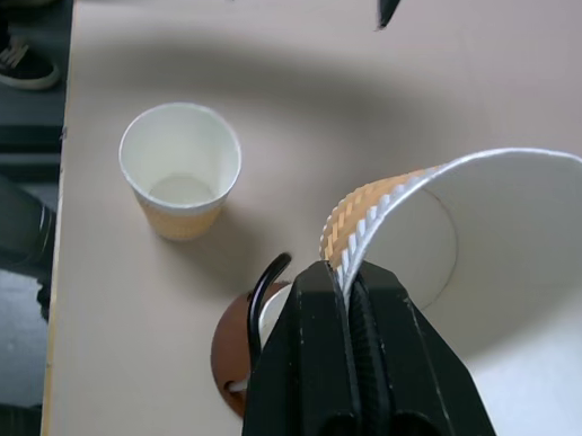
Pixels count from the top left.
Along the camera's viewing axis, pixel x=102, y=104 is 36.3cm out.
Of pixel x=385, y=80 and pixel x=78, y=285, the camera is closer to pixel x=78, y=285.
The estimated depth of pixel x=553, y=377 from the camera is 10.1cm.
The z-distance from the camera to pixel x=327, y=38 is 44.0cm.
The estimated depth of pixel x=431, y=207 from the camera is 14.4cm.
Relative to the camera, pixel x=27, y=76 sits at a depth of 105.9cm.
